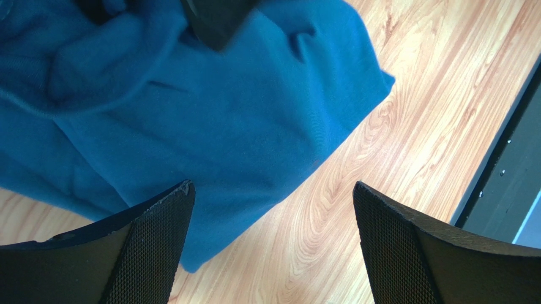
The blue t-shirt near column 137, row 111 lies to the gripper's left.
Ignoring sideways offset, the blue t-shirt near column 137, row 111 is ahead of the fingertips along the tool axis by 3.2 cm.
